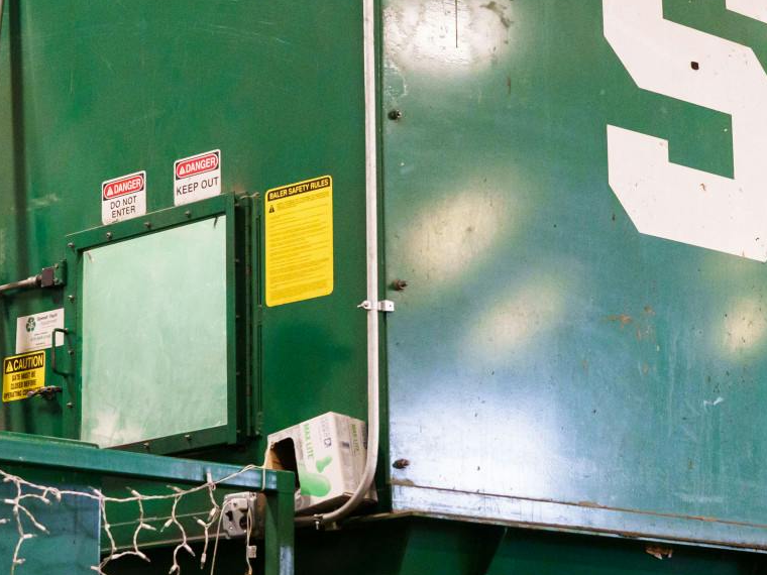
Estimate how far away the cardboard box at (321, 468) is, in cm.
422.7
